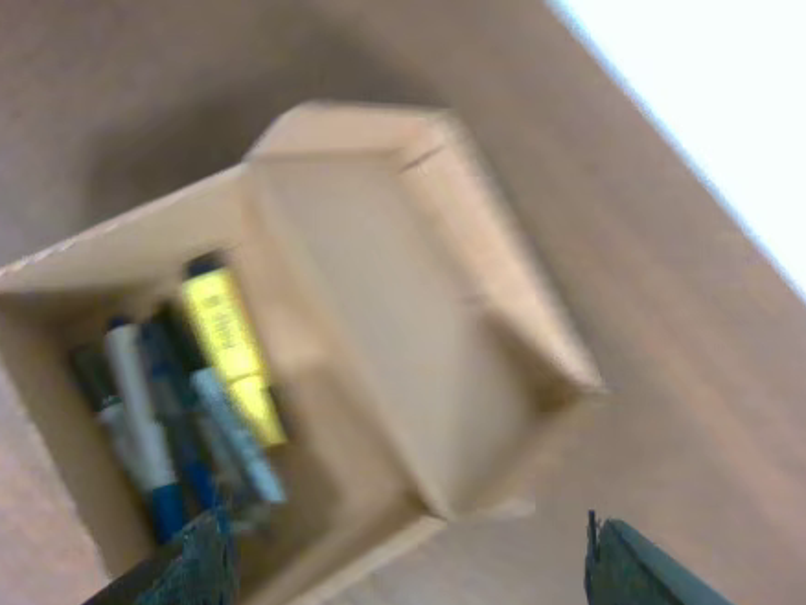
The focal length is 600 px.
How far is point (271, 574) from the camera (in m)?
0.35
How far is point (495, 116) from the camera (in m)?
0.43
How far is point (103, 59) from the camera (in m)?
0.38
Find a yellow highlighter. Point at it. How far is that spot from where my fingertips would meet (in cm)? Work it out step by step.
Where the fingertips would meet: pixel (411, 548), depth ~ 9.5 cm
Yellow highlighter: pixel (216, 309), depth ~ 35.6 cm
Ahead = object depth - fingertip depth = 35.6 - 9.5 = 26.1 cm
Right of the fingertips ~ -11.7 cm
Down from the fingertips ~ -4.6 cm
Total distance = sqrt(ahead**2 + right**2 + down**2) = sqrt(26.1**2 + (-11.7)**2 + (-4.6)**2) = 29.0 cm
